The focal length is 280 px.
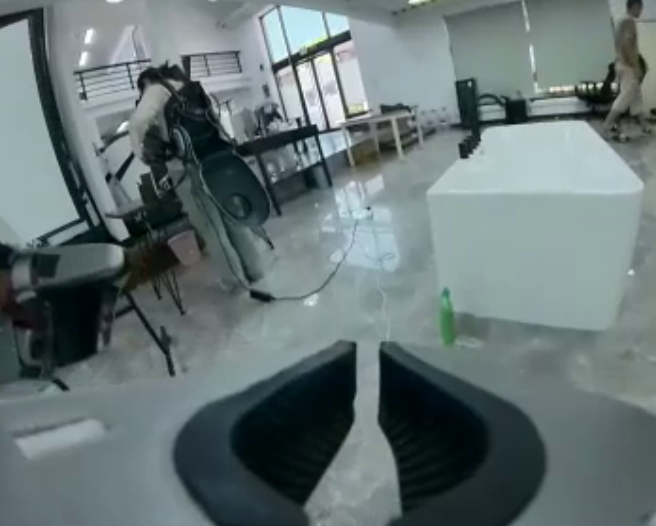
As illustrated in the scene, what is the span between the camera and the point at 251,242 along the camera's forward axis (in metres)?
1.832

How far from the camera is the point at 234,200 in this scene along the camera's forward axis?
5.159ft

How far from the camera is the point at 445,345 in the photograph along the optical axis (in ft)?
3.445

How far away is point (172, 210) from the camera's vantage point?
106.84 inches

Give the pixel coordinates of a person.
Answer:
(628,68)

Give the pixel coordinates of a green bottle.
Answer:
(443, 313)

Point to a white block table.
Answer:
[540,221]
